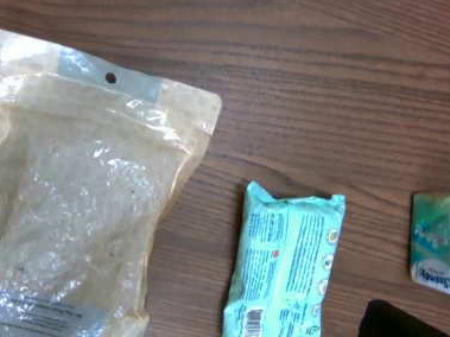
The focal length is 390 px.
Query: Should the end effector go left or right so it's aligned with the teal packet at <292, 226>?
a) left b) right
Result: b) right
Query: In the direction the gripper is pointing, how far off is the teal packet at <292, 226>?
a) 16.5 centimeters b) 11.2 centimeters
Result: a) 16.5 centimeters
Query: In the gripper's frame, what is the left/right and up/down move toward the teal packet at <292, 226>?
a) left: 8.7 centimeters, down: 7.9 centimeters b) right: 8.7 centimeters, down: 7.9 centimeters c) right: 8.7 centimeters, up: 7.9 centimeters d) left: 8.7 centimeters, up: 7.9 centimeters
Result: b) right: 8.7 centimeters, down: 7.9 centimeters
